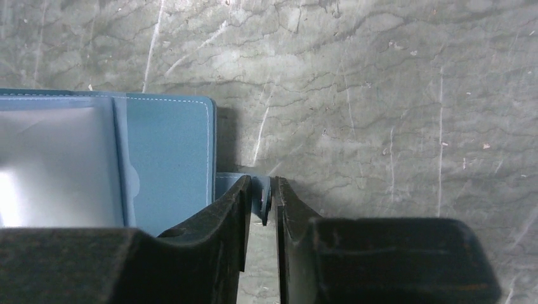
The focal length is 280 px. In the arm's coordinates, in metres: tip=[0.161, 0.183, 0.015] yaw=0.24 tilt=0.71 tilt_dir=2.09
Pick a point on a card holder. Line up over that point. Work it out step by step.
Card holder: at (165, 158)
Where the gripper would land: (267, 180)
Error right in the picture ≈ -0.054 m
Error up in the picture ≈ 0.013 m
Picture right, in the arm's axes = (cos(yaw), sin(yaw)) = (cos(0.24), sin(0.24)) = (0.971, 0.238)
Picture up, in the arm's axes = (-sin(yaw), cos(yaw)) = (-0.238, 0.971)
Move = error right × picture right + error up × picture up = -0.054 × (0.971, 0.238) + 0.013 × (-0.238, 0.971) = (-0.056, 0.000) m
Goal = tip + move = (0.161, 0.183) + (-0.056, 0.000) = (0.105, 0.183) m
Distance to move = √((-0.056)² + 0.000²) = 0.056 m
Lined up before the move (within 0.02 m)? 0.056 ≥ 0.02, so no
